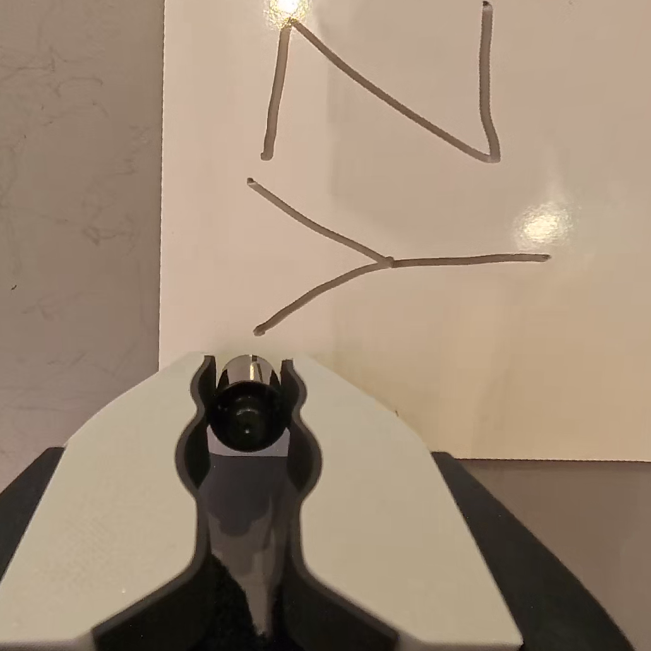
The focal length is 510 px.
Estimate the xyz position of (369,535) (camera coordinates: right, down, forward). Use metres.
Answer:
(0.006, 0.032, 0.074)

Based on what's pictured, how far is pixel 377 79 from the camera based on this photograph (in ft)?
0.543

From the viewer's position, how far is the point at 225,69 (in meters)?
0.159

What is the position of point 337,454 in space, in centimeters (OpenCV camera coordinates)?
(0.2, 2.4, 9.0)

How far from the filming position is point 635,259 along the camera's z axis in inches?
6.67

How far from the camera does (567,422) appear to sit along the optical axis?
15.8 centimetres

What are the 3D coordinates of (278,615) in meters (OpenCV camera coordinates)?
(-0.014, 0.084, 0.135)

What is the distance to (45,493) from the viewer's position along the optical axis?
74mm

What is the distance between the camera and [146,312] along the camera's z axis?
0.144 m

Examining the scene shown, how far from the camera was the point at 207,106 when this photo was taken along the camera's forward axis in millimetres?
156

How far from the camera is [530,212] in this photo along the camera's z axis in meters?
0.167

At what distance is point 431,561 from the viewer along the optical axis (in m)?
0.071
